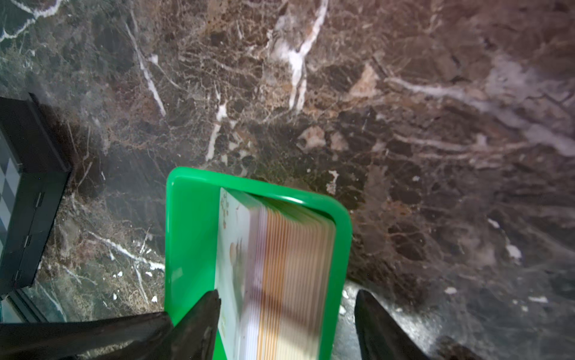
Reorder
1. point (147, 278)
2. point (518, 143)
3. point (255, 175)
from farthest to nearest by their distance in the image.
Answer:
point (147, 278) > point (255, 175) > point (518, 143)

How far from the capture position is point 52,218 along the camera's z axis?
25.7cm

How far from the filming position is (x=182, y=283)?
0.394 feet

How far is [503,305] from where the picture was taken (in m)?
0.09

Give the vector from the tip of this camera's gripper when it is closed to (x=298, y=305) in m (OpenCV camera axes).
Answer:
(0.007, -0.003, -0.007)

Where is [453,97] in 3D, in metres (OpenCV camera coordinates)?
(0.074, -0.037, 0.088)

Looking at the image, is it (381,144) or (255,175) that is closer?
(381,144)

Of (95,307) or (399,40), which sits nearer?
(399,40)

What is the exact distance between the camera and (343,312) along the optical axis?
0.12 m

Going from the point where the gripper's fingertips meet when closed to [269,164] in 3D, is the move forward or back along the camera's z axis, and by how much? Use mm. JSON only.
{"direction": "forward", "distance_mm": 34}

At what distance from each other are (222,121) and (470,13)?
0.14 m

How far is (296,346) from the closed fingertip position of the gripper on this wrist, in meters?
0.02

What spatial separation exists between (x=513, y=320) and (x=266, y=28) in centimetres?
18.3

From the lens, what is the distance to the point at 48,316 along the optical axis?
304mm

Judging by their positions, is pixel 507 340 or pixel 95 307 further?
pixel 95 307

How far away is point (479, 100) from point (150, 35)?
0.22 m

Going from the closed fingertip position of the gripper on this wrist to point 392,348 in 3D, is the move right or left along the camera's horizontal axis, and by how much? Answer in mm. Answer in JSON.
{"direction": "right", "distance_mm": 33}

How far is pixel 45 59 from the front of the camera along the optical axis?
9.13 inches

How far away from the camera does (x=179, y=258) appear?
0.12m

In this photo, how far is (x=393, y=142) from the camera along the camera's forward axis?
99 millimetres

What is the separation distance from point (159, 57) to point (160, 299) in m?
0.20

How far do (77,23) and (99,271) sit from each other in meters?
0.24

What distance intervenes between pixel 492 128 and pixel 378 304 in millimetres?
83

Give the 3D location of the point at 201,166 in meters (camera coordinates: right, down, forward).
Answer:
(-0.062, -0.014, 0.151)

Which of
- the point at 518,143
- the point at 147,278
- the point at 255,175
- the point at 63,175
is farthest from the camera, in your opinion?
the point at 63,175

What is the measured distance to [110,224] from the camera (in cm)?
20.9

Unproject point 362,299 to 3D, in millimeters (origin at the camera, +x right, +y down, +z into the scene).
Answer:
(31, 42, 81)
